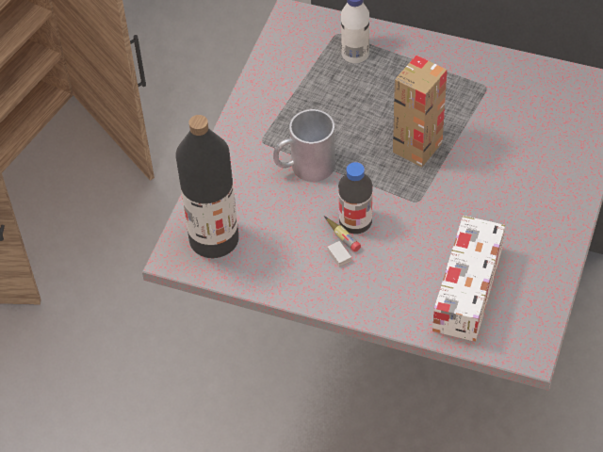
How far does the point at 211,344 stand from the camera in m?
3.47

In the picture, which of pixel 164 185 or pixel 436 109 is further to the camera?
pixel 164 185

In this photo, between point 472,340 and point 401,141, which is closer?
point 472,340

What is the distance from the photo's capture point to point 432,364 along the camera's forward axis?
342.0 centimetres

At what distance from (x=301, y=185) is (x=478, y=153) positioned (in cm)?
32.8

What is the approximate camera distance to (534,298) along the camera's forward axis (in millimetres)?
2496

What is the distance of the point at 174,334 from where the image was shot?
3493 millimetres

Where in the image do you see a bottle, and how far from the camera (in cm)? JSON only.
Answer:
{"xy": [355, 200], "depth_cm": 251.2}

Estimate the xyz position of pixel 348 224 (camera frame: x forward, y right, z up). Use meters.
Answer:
(2.573, 0.081, 0.002)

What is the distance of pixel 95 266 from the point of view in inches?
142.48

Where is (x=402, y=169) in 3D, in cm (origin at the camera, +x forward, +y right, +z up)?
(267.2, 18.3, 10.3)

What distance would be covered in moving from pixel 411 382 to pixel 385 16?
840 millimetres

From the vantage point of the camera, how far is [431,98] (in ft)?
8.37

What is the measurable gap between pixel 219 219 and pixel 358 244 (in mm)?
250

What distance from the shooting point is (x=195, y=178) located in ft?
7.85

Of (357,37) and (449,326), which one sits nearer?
(449,326)

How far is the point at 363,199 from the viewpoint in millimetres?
2515

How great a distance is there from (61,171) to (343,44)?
4.037ft
